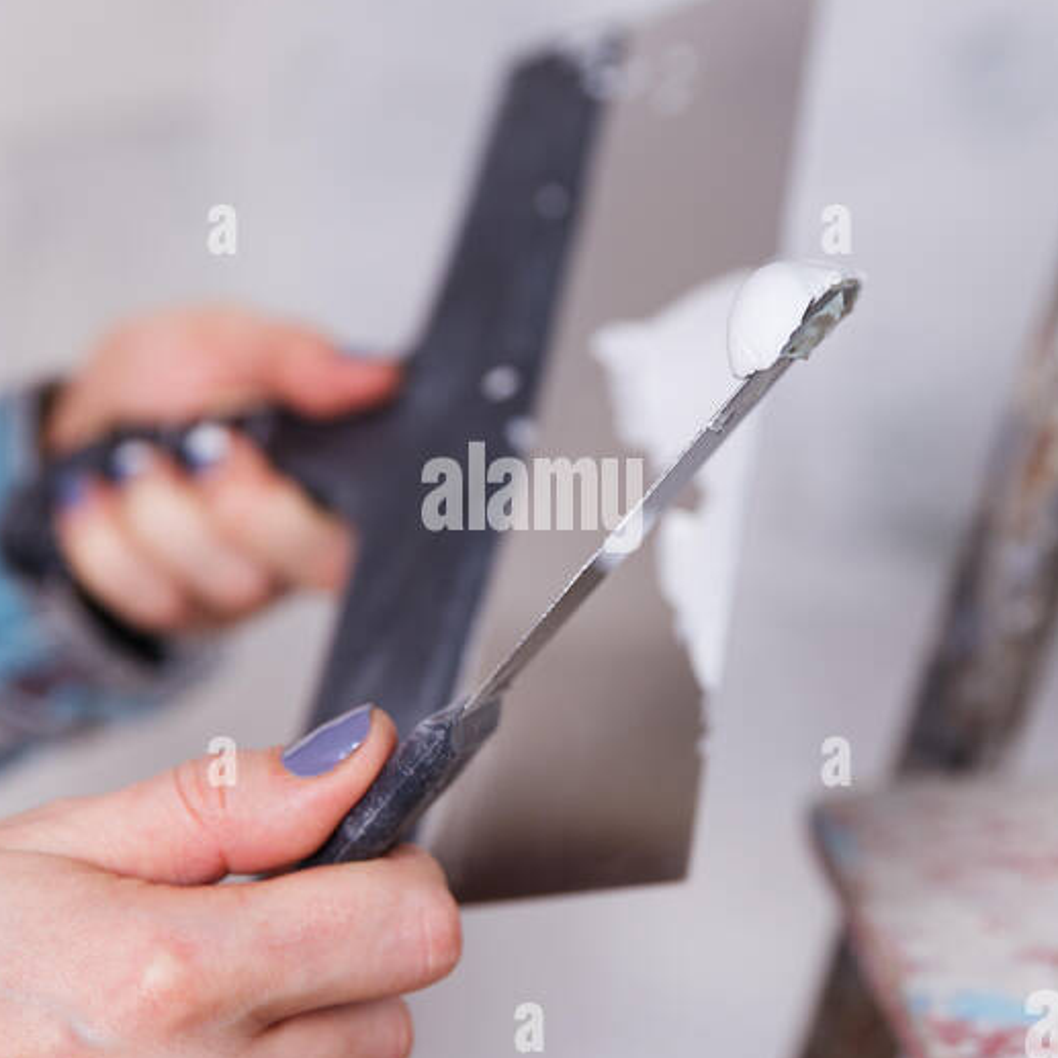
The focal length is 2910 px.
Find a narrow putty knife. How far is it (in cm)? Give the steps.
Location: (625, 537)
Edge pixels: (340, 856), (854, 281)
Apparent span = √((854 - 340)² + (856 - 281)²) = 771 px
Actual span ≈ 12.1 cm
Distance = focal length · actual span / apparent span = 2910 · 12.1 / 771 = 45.7 cm
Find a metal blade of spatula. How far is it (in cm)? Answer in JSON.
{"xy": [629, 416], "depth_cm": 58.5}
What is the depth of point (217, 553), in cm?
70.0
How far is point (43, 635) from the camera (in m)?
0.713
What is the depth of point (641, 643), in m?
0.520
